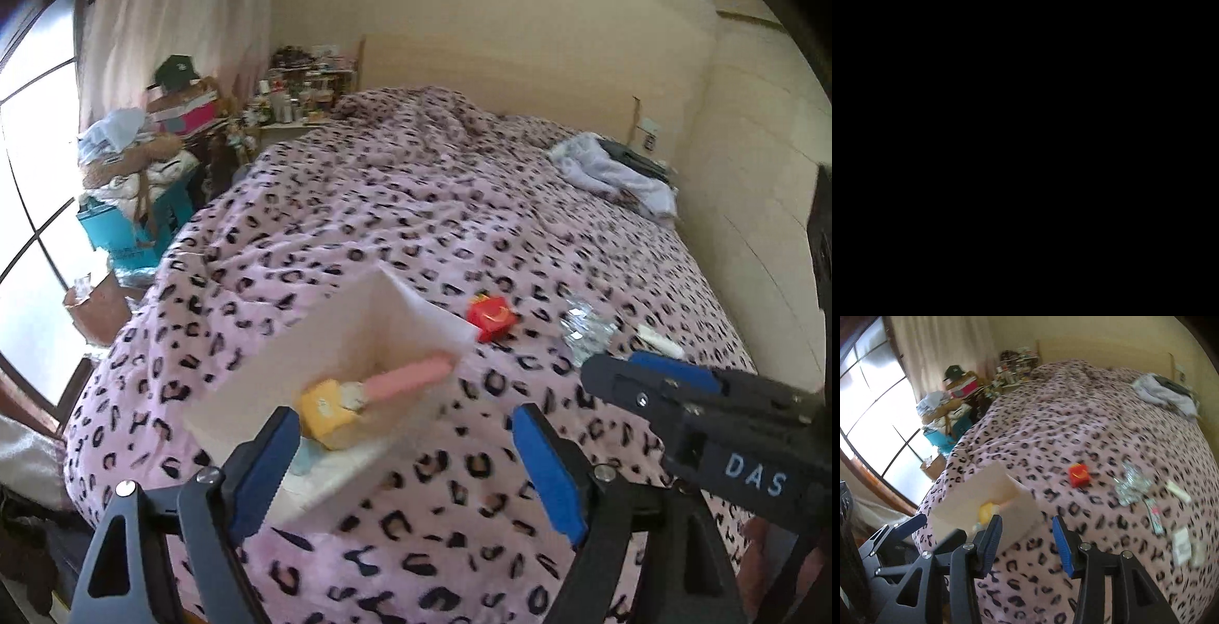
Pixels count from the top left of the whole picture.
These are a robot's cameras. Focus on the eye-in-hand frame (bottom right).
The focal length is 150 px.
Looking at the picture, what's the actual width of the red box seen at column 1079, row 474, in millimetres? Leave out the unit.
53

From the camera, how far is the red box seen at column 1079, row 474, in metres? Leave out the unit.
0.375

